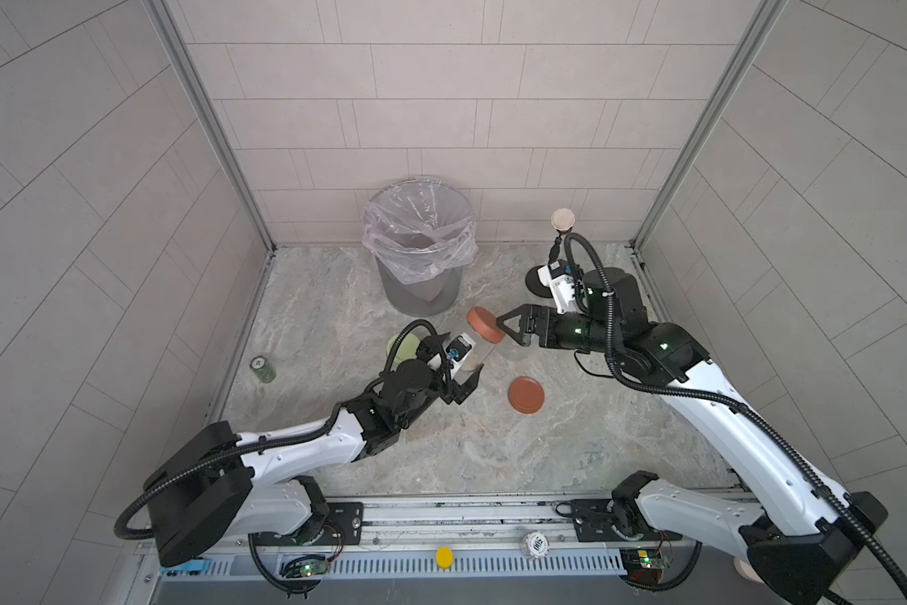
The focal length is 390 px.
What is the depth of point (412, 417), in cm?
63.4
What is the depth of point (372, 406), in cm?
62.7
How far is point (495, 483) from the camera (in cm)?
79.3
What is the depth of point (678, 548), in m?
0.711
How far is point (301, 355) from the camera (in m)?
0.976
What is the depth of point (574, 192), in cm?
113.0
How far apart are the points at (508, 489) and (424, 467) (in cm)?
17.5
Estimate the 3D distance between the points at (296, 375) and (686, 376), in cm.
80.6
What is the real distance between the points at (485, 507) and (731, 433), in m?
0.504
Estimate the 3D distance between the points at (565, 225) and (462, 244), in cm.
22.9
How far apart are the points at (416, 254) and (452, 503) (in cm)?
50.8
